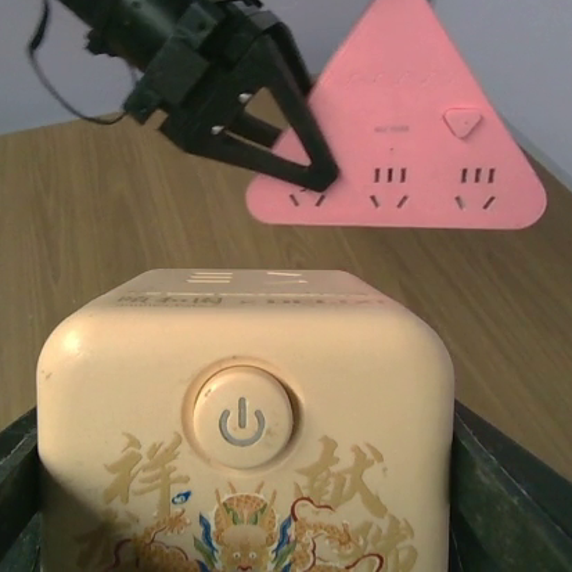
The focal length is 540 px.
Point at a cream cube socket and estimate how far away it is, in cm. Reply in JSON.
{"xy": [248, 420], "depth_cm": 6.9}
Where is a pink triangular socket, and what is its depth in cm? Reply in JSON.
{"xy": [396, 81], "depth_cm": 26.2}
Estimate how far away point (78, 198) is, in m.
0.54
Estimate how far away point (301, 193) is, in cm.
29.6
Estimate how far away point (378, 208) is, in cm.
29.2
